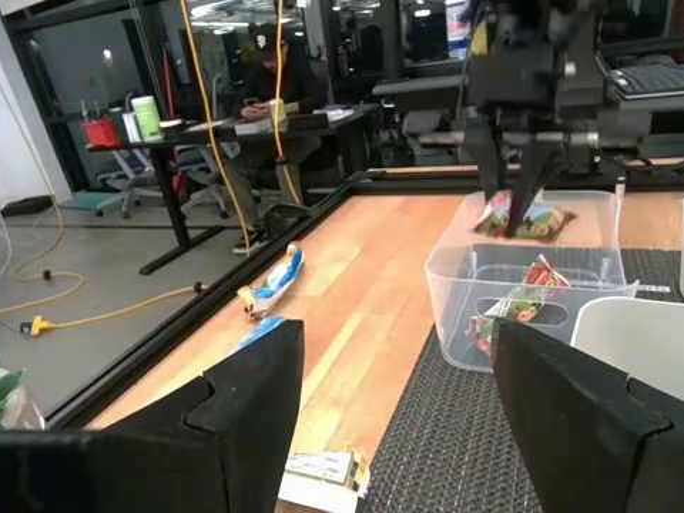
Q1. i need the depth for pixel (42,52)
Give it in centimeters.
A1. 425.4 centimeters

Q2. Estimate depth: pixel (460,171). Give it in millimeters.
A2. 817 millimeters

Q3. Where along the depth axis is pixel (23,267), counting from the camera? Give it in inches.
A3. 144.7 inches

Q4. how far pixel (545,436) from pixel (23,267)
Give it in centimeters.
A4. 440.4 centimeters

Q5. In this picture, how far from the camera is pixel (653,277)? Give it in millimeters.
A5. 433 millimeters

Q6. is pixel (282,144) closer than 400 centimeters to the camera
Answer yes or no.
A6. yes

